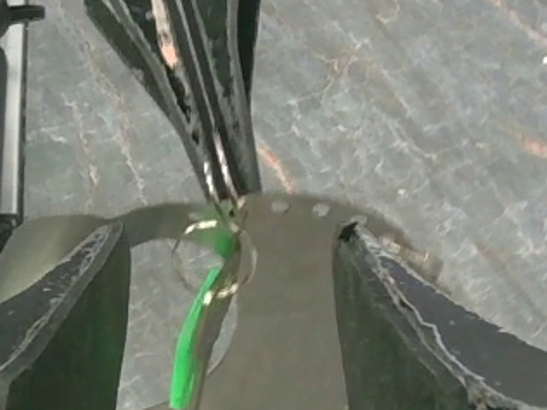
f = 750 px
If you stretched a string from the spot at [539, 198] straight to the spot at [367, 153], how long would it be?
Best guess: 10.9 centimetres.
How much greater is the camera distance to the spot at [367, 153] than to the spot at [139, 395]?
Just about 11.2 centimetres.
Work out how far the spot at [539, 198] is from the camera's viewpoint.
Looks like 47.5 centimetres.
Is the camera more than 20 centimetres away from the spot at [42, 68]?
Yes
